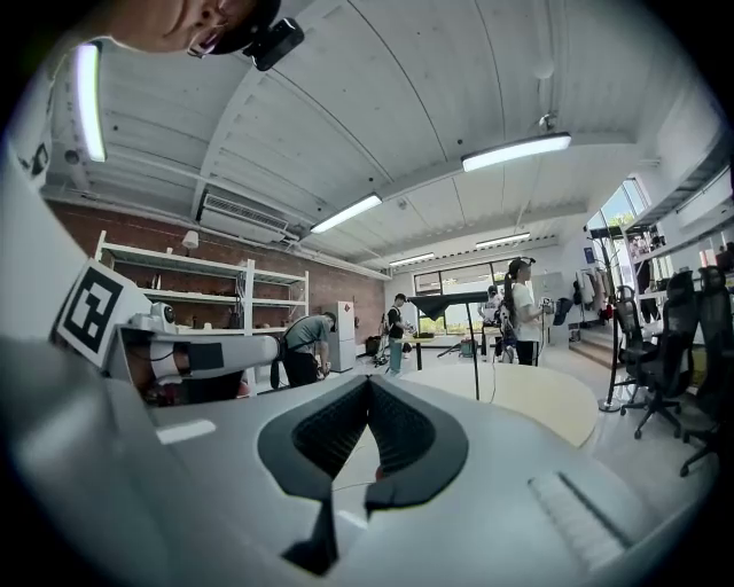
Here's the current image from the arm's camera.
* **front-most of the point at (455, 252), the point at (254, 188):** the point at (254, 188)
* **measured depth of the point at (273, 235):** 2.4 meters
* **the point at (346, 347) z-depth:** 3.2 meters
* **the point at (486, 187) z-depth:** 1.8 meters
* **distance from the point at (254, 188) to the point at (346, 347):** 2.9 meters
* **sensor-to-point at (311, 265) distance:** 3.5 meters
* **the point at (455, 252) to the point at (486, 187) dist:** 2.6 meters
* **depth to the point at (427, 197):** 2.1 meters
